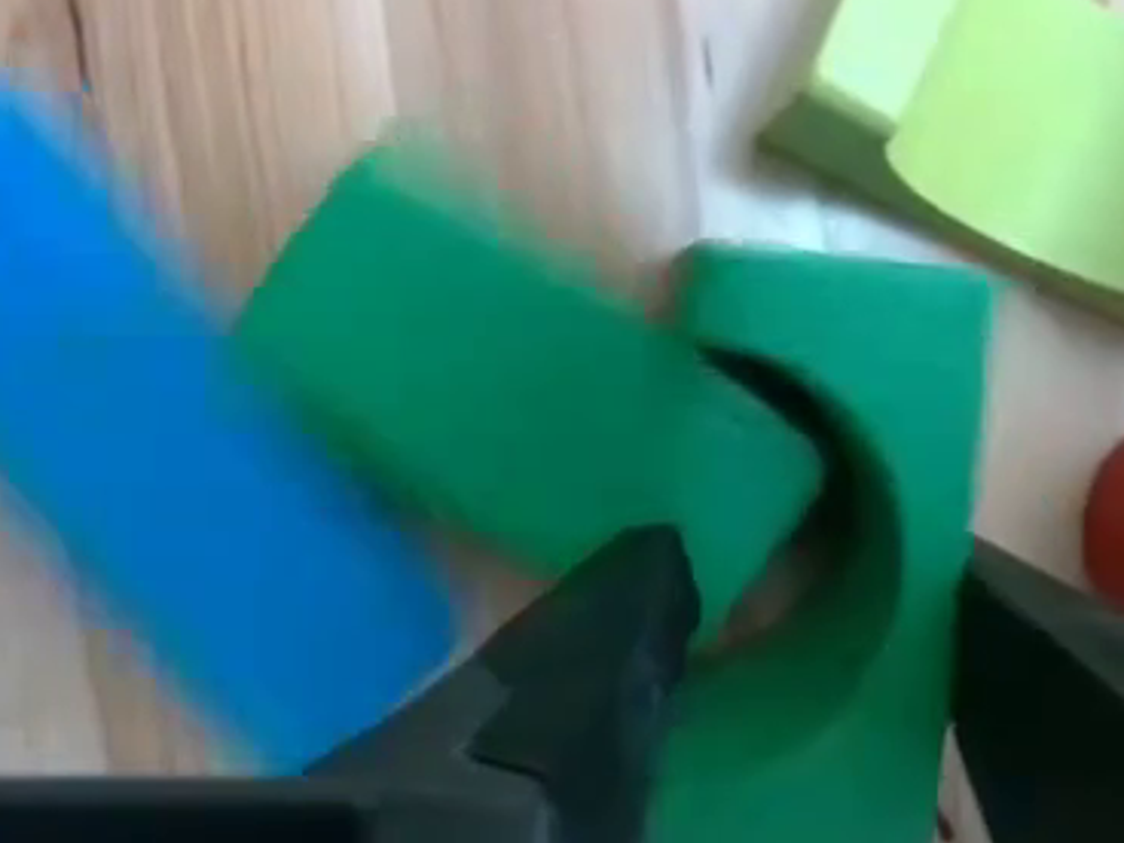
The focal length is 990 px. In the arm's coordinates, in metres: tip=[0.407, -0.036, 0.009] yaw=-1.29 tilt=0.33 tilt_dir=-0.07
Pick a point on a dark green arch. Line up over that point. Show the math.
Dark green arch: pixel (853, 557)
Where the gripper would land: (804, 571)
Error right in the image: about 0.006 m
Error up in the image: about 0.001 m
Image right, in the arm's axes = (cos(yaw), sin(yaw)) = (cos(-1.29), sin(-1.29)) = (0.277, -0.961)
Image up, in the arm's axes = (-sin(yaw), cos(yaw)) = (0.961, 0.277)
Move = error right * image right + error up * image up = 0.006 * (0.277, -0.961) + 0.001 * (0.961, 0.277) = (0.003, -0.005) m
Target = tip + move = (0.407, -0.036) + (0.003, -0.005) = (0.410, -0.041) m
Length of the move = sqrt(0.003^2 + (-0.005)^2) = 0.006 m
Already lined up (within 0.02 m)? 0.006 < 0.02, so yes
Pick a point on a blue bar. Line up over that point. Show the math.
Blue bar: pixel (96, 398)
Where the gripper would land: (804, 571)
Error right in the image: about -0.071 m
Error up in the image: about 0.021 m
Image right, in the arm's axes = (cos(yaw), sin(yaw)) = (cos(-1.29), sin(-1.29)) = (0.277, -0.961)
Image up, in the arm's axes = (-sin(yaw), cos(yaw)) = (0.961, 0.277)
Move = error right * image right + error up * image up = -0.071 * (0.277, -0.961) + 0.021 * (0.961, 0.277) = (0.001, 0.074) m
Target = tip + move = (0.407, -0.036) + (0.001, 0.074) = (0.408, 0.038) m
Length of the move = sqrt(0.001^2 + 0.074^2) = 0.074 m
Already lined up (within 0.02 m)? 0.074 >= 0.02, so no
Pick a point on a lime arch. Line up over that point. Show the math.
Lime arch: pixel (1091, 129)
Where the gripper would land: (804, 571)
Error right in the image: about 0.031 m
Error up in the image: about 0.048 m
Image right, in the arm's axes = (cos(yaw), sin(yaw)) = (cos(-1.29), sin(-1.29)) = (0.277, -0.961)
Image up, in the arm's axes = (-sin(yaw), cos(yaw)) = (0.961, 0.277)
Move = error right * image right + error up * image up = 0.031 * (0.277, -0.961) + 0.048 * (0.961, 0.277) = (0.055, -0.016) m
Target = tip + move = (0.407, -0.036) + (0.055, -0.016) = (0.462, -0.052) m
Length of the move = sqrt(0.055^2 + (-0.016)^2) = 0.057 m
Already lined up (within 0.02 m)? 0.057 >= 0.02, so no
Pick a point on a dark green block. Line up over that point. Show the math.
Dark green block: pixel (517, 438)
Where the gripper would land: (804, 571)
Error right in the image: about -0.031 m
Error up in the image: about 0.016 m
Image right, in the arm's axes = (cos(yaw), sin(yaw)) = (cos(-1.29), sin(-1.29)) = (0.277, -0.961)
Image up, in the arm's axes = (-sin(yaw), cos(yaw)) = (0.961, 0.277)
Move = error right * image right + error up * image up = -0.031 * (0.277, -0.961) + 0.016 * (0.961, 0.277) = (0.007, 0.034) m
Target = tip + move = (0.407, -0.036) + (0.007, 0.034) = (0.414, -0.002) m
Length of the move = sqrt(0.007^2 + 0.034^2) = 0.035 m
Already lined up (within 0.02 m)? 0.035 >= 0.02, so no
